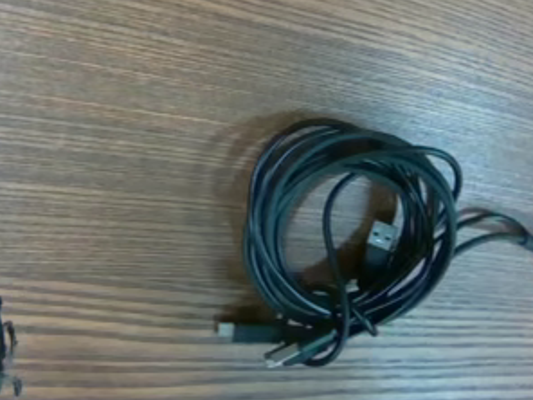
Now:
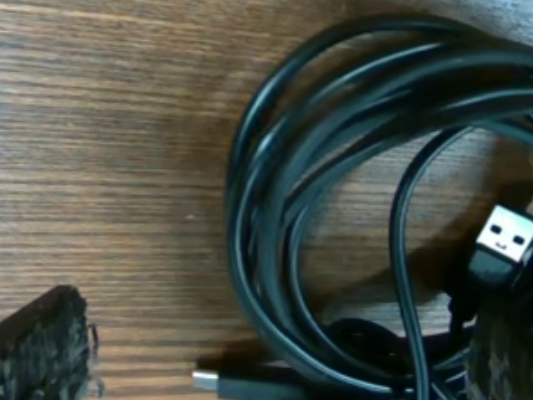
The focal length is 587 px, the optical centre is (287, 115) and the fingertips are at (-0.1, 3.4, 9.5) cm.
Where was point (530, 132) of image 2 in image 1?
[383, 175]
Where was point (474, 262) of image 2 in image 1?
[367, 254]
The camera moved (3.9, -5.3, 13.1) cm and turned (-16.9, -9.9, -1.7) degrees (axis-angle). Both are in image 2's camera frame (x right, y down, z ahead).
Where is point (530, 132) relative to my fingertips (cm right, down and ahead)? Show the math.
Match in image 1: (383, 175)
Lens distortion: small
Without the rotation = (383, 175) rotated by (16.9, 9.9, 1.7) degrees = (495, 3)
Shift in y = 3 − 132 = -129 px
Pixels from centre = 3 − 115 = -112 px
Depth = (focal length × move down − pixels from centre × move ahead) / shift = (587 × (-5.3) − (-112) × 13.1) / (-129) = (-3111.1 − (-1467.2)) / (-129) = -1643.9 / (-129) = 12.7 cm
Right of the camera = (x − centre x) × depth / focal length = (530 − 287) × 12.7 / 587 = 5.3 cm
Down from the camera = (y − centre y) × depth / focal length = (132 − 115) × 12.7 / 587 = 0.4 cm
Offset = (right, down, depth) − fingertips = (5.3, 0.4, 12.7) − (-0.1, 3.4, 9.5) = (5.4, -3.0, 3.2) cm
Would the fingertips close on that exact spot? no
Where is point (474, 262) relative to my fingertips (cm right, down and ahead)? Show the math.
Match in image 1: (367, 254)
Lens distortion: small
Without the rotation = (367, 254) rotated by (16.9, 9.9, 1.7) degrees = (469, 84)
Shift in y = 84 − 262 = -178 px
Pixels from centre = 84 − 115 = -31 px
Depth = (focal length × move down − pixels from centre × move ahead) / shift = (587 × (-5.3) − (-31) × 13.1) / (-178) = (-3111.1 − (-406.1)) / (-178) = -2705 / (-178) = 15.2 cm
Right of the camera = (x − centre x) × depth / focal length = (474 − 287) × 15.2 / 587 = 4.8 cm
Down from the camera = (y − centre y) × depth / focal length = (262 − 115) × 15.2 / 587 = 3.8 cm
Offset = (right, down, depth) − fingertips = (4.8, 3.8, 15.2) − (-0.1, 3.4, 9.5) = (4.9, 0.4, 5.7) cm
Would the fingertips close on that exact spot? no
